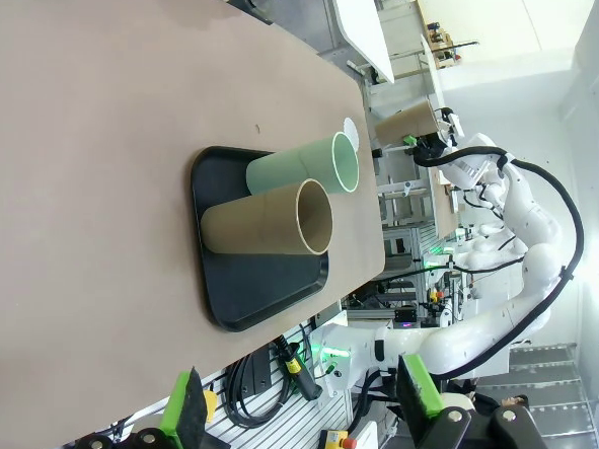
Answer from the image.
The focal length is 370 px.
- Give me the depth of the spot at pixel <97, 383>. Give it in cm. Don't use digits.
- thirty-two centimetres
- Could you estimate how far the spot at pixel <331, 268> is from the camera (cm)? Don't use digits.
- seventy-nine centimetres
- What distance is the spot at pixel <98, 1> from the camera at (cm)? Don't use digits.
- thirty-five centimetres
- How far off is the spot at pixel <98, 1> from the spot at pixel <78, 19> (cm)? Don't use digits.
- four centimetres
- So how far away from us is the spot at pixel <538, 127> in this picture (cm)? Don't use digits.
- four hundred twenty-eight centimetres
- Which of the two, the spot at pixel <86, 273> or the spot at pixel <542, 137>, is further from the camera?
- the spot at pixel <542, 137>
- At what distance from the camera does the spot at pixel <78, 19> appear (cm)? Don't use digits.
- thirty-two centimetres
